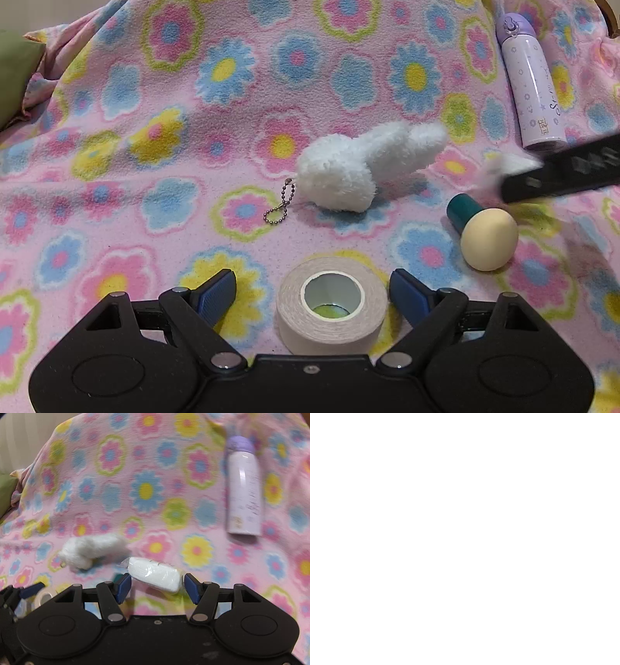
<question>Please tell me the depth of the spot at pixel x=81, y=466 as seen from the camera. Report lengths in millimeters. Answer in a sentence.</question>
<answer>It's 241 mm away.</answer>
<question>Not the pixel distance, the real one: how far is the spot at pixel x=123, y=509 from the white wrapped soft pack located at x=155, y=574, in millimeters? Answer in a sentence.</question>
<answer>The distance is about 170 mm.</answer>
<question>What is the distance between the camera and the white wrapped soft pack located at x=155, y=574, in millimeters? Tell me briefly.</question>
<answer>Maybe 130 mm.</answer>
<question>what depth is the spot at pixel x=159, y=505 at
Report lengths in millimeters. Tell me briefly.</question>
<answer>Close to 254 mm.</answer>
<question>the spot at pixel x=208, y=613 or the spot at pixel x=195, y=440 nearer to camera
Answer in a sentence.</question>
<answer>The spot at pixel x=208, y=613 is closer to the camera.</answer>
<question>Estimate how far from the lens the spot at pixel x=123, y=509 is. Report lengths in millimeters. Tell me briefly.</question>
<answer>Around 260 mm.</answer>
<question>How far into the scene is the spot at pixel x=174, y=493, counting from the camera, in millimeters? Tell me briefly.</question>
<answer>Roughly 245 mm.</answer>
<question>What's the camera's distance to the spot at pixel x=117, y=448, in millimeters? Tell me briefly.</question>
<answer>222 mm from the camera.</answer>
